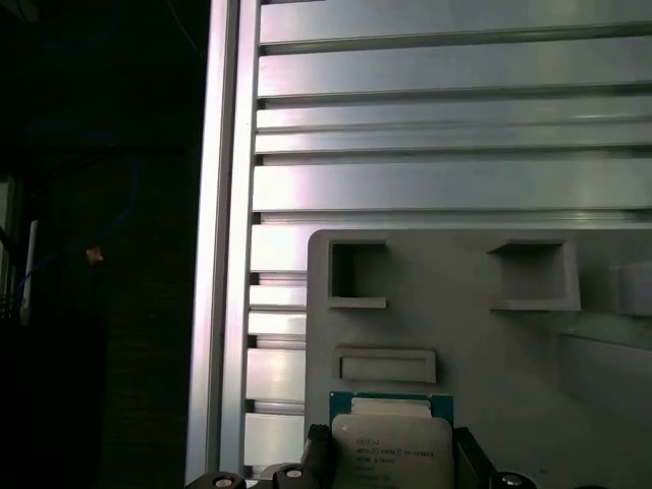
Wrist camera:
i need the depth for the grey fixture at (469, 337) 21.6 centimeters from the camera.
What distance separates pixel (89, 184) from the camera? 122.6 centimeters or so.
